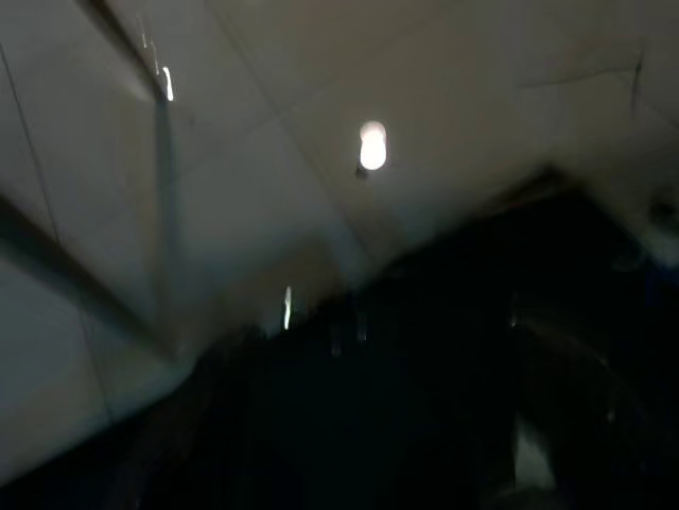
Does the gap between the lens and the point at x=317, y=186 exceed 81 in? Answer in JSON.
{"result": false}

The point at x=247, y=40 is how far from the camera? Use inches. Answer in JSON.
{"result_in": 39.6}

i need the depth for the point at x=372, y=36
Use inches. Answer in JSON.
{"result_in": 37.4}

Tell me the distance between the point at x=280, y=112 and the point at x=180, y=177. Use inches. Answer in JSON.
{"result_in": 10.2}

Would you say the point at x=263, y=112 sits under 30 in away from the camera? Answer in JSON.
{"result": false}

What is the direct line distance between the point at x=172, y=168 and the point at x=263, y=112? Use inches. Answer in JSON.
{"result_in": 9.2}

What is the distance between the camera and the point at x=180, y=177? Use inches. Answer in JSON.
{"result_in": 36.6}

